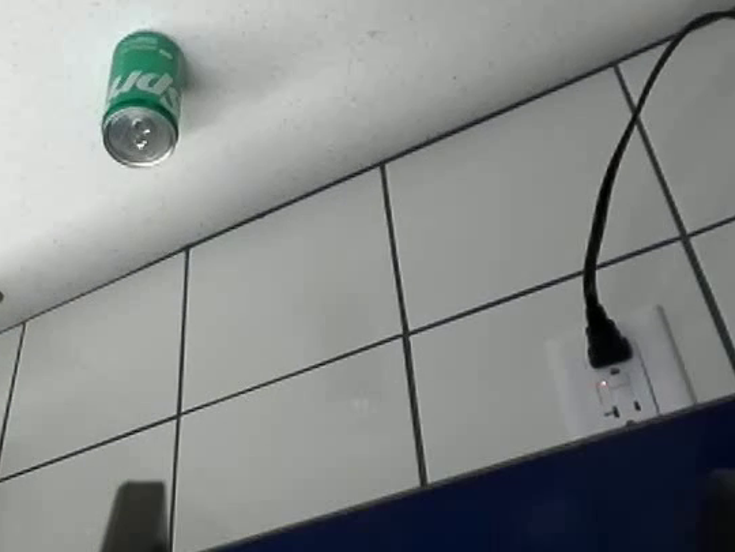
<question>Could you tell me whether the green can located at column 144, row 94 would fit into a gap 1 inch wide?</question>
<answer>no</answer>
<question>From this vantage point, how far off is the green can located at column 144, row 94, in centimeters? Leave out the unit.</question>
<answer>71.6</answer>
